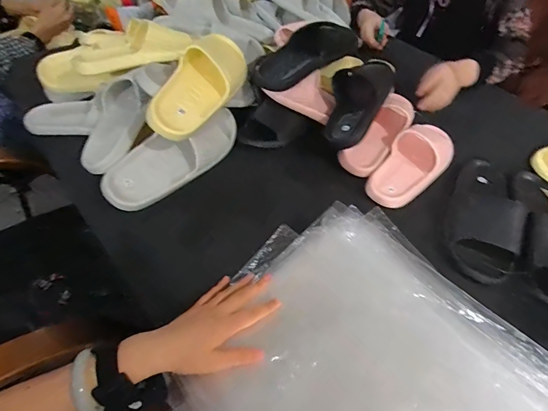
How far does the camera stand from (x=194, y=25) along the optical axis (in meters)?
0.823

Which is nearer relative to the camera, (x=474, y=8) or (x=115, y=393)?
(x=115, y=393)

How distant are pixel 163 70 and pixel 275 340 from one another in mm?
506

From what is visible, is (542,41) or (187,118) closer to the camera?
(187,118)

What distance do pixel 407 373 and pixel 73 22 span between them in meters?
1.398

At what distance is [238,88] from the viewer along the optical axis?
2.172 feet

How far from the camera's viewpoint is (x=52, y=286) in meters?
0.966

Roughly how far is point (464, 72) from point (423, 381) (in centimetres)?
67.1

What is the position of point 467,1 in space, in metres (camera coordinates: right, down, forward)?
(0.562, -0.592, 0.977)

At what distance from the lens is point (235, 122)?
2.336ft

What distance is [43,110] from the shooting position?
0.760 m

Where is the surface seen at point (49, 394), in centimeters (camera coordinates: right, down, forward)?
(-22.5, 19.0, 37.0)

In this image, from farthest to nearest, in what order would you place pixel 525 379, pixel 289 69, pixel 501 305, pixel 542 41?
1. pixel 542 41
2. pixel 289 69
3. pixel 501 305
4. pixel 525 379

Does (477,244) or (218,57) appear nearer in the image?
(477,244)

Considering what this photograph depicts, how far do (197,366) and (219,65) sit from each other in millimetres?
470

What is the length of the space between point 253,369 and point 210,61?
47.8 cm

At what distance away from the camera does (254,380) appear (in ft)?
1.352

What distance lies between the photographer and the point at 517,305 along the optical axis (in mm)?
480

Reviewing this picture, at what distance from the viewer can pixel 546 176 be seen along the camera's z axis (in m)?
0.659

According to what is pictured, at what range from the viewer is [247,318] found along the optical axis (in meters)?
0.449

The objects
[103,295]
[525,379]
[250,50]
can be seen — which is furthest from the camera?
[103,295]

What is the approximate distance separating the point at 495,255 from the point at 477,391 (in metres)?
0.232

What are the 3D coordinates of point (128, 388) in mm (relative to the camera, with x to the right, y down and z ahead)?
(-159, 201, 397)
